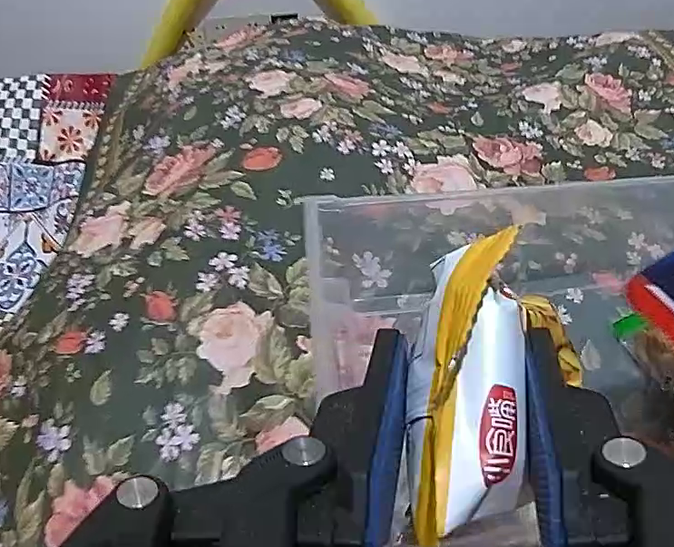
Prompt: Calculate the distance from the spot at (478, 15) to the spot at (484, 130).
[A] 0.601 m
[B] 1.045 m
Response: B

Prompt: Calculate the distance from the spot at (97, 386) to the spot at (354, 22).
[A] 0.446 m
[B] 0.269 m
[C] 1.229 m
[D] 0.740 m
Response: C

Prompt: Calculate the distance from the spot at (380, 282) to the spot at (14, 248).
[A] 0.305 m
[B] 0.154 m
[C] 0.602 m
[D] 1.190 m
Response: C

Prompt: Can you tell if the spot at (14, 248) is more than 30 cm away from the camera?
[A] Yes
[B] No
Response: A

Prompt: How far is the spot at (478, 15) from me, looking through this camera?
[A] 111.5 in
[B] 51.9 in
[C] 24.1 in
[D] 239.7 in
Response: B

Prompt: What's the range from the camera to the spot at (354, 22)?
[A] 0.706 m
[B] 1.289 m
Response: B

